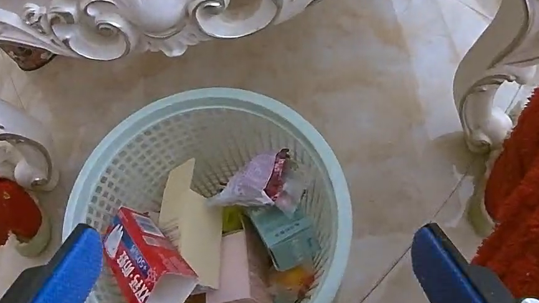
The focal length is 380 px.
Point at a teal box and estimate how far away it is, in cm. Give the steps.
Position in the image: (288, 234)
Edges: (266, 246), (310, 222)
Apparent size = sqrt((310 - 266)^2 + (246 - 222)^2) = 50 px
Physical size ≈ 4.4 cm
Depth = focal length * physical size / apparent size = 380 * 4.4 / 50 = 33.4 cm
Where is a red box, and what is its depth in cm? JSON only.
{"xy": [153, 276], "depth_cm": 26.2}
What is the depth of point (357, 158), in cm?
53.5
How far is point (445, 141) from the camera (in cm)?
52.1
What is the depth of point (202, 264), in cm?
32.0
